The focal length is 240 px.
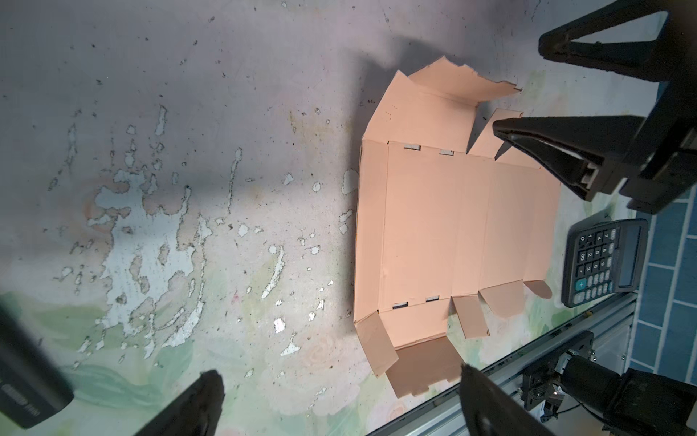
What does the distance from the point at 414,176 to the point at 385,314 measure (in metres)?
0.128

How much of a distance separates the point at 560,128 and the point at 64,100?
0.304 m

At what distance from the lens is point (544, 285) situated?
0.363 m

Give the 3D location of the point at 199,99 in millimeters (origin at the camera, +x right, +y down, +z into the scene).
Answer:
(-88, -78, 153)

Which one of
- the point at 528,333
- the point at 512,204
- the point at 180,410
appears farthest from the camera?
the point at 528,333

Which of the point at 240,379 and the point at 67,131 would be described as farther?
the point at 240,379

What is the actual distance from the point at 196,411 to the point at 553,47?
25.3cm

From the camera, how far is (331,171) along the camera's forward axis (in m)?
0.197

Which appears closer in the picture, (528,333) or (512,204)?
(512,204)

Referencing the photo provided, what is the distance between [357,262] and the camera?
0.691 feet

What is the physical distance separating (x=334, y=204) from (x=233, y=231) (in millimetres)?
79

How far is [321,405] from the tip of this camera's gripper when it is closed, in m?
0.169

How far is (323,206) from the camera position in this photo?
19.9 cm

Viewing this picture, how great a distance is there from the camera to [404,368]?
236mm

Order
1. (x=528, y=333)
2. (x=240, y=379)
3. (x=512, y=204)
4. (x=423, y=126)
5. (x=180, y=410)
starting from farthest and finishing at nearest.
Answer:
(x=528, y=333)
(x=512, y=204)
(x=423, y=126)
(x=240, y=379)
(x=180, y=410)

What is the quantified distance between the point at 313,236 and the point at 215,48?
0.132 meters

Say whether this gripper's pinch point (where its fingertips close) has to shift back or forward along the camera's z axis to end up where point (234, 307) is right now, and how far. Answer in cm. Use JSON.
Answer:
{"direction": "forward", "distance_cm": 8.6}

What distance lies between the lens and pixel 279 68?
169 millimetres

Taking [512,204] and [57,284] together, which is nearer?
[57,284]

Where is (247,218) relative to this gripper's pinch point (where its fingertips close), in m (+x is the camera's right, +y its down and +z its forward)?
(-0.067, -0.060, 0.081)

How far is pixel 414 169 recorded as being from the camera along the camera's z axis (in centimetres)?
22.8

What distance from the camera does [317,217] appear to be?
7.80 inches

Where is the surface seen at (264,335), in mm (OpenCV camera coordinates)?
(-60, 76, 195)

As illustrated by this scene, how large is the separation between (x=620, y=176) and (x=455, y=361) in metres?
0.196

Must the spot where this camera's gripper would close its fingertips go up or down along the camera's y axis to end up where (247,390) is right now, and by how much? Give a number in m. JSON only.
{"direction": "down", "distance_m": 0.067}

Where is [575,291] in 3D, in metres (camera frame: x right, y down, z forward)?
(0.386, 0.089, 0.399)

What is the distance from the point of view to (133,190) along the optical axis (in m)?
0.146
